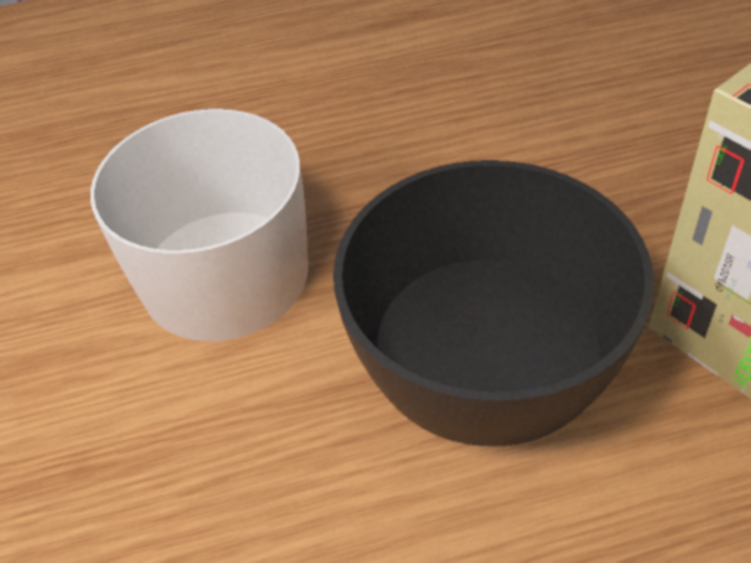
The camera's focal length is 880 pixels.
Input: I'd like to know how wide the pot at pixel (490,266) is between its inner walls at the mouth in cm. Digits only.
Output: 15.8
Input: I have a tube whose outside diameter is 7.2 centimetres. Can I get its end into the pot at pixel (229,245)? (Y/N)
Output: Y.
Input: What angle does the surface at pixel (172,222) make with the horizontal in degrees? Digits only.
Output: 83
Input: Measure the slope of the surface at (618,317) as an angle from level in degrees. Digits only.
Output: 75
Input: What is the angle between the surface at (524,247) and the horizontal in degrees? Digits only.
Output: 73
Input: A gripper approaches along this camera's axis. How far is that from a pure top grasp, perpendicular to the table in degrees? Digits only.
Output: 41
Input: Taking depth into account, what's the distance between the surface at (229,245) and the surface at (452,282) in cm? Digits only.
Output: 15.0
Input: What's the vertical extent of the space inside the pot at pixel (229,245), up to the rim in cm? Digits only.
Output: 8.2
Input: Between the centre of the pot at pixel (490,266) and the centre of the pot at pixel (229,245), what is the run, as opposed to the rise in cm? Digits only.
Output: 17.5
